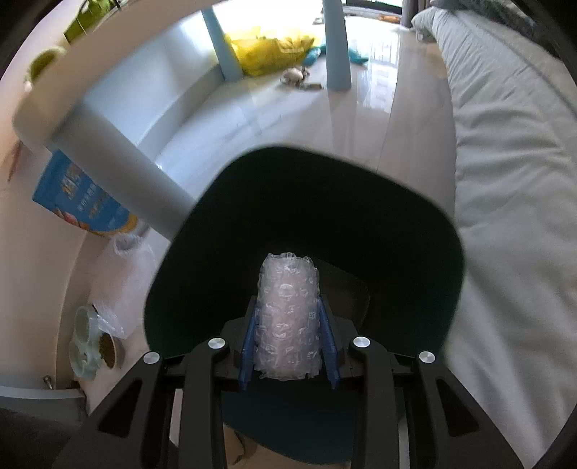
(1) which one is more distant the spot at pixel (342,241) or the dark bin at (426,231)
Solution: spot at pixel (342,241)
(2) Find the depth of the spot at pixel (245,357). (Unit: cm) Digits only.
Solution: 7.6
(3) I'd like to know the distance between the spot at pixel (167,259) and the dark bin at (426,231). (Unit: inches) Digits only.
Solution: 8.6
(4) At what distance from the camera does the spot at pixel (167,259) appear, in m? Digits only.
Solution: 0.165
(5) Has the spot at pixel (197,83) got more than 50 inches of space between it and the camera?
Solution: no
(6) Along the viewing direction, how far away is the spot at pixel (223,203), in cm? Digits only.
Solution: 19.5
